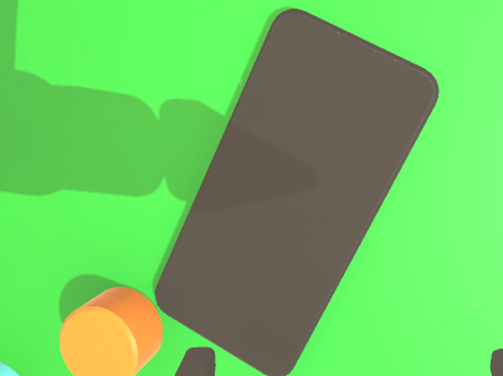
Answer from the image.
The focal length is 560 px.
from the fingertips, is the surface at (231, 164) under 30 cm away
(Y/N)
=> Y
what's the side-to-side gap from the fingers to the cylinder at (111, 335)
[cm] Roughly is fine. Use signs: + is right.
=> -10
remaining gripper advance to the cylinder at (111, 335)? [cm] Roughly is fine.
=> 10
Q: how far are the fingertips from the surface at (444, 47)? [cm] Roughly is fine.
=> 13
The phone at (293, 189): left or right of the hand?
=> left
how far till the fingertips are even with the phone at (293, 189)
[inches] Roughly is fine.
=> 4
